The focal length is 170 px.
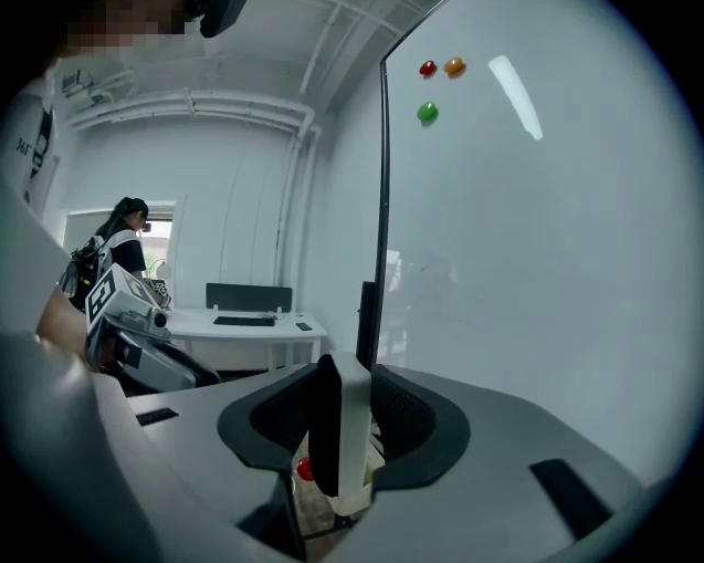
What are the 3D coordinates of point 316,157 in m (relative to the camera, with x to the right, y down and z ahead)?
(-0.406, -1.439, 1.662)

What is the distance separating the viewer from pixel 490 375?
0.095m

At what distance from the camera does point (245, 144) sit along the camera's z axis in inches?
51.54

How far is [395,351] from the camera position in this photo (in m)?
0.195

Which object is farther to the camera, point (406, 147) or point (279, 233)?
point (279, 233)

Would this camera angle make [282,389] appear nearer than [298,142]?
Yes

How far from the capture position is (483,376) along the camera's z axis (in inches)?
3.92

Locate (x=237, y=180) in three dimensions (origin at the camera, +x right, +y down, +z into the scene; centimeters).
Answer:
(-114.9, -101.5, 133.1)

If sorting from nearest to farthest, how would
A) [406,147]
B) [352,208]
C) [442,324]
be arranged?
[442,324] → [406,147] → [352,208]

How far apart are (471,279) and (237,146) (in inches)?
88.85

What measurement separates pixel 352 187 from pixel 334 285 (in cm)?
76.7

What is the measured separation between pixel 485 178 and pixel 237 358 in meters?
2.046

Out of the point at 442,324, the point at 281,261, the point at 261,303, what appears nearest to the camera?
the point at 442,324

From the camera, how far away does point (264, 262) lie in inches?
59.48

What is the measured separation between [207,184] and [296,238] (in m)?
1.099

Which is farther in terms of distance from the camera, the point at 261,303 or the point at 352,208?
the point at 261,303

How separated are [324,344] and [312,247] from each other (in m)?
0.973

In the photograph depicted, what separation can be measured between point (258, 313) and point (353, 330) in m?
0.920

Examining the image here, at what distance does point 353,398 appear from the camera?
94 mm

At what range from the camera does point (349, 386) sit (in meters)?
0.095

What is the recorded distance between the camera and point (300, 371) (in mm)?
95

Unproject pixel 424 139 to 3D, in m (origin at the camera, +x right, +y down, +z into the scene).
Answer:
(0.090, -0.173, 0.160)

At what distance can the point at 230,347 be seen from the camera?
1.398m
